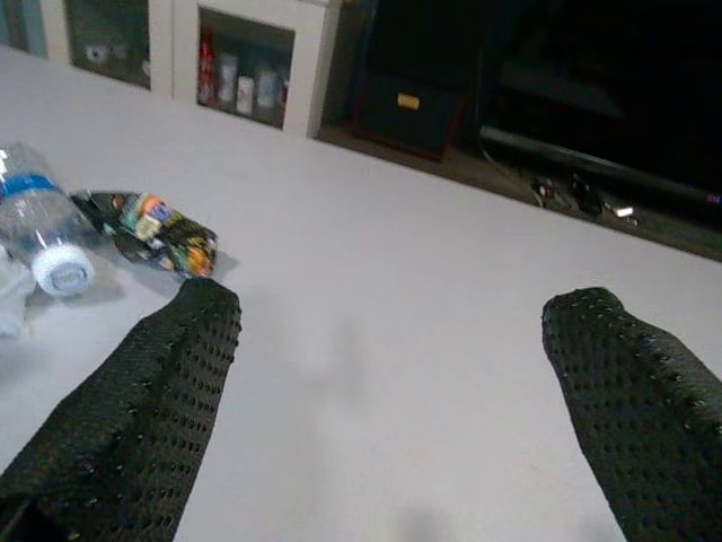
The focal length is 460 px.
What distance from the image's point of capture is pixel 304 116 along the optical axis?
1059mm

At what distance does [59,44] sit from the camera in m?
1.134

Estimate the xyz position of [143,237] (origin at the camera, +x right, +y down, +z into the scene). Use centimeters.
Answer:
(-15.1, -1.9, 31.9)

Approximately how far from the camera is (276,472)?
21.6 cm

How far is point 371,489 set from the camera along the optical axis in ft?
0.717

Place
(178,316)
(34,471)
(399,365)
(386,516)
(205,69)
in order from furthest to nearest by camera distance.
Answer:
(205,69), (399,365), (386,516), (178,316), (34,471)

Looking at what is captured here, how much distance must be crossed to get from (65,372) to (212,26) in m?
1.018

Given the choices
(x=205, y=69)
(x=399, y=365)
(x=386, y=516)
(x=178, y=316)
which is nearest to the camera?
(x=178, y=316)

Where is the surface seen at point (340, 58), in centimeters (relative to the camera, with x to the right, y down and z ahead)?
(-4.6, -50.4, 111.0)

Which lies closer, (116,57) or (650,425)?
(650,425)

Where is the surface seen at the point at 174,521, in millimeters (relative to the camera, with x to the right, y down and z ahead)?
(-30, 42, 74)

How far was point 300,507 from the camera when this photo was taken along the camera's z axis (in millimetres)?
204

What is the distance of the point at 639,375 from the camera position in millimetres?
72

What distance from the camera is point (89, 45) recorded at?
1.174 meters

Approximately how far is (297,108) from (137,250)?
0.814 m

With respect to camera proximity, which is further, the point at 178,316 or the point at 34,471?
the point at 178,316

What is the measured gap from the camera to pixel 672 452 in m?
0.064

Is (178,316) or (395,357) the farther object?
(395,357)

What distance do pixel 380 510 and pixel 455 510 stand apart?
0.037m

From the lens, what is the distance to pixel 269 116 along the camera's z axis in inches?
45.00

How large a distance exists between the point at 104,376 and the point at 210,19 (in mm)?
1164

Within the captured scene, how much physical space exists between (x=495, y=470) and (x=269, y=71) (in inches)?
43.55

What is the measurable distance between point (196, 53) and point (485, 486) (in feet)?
3.647
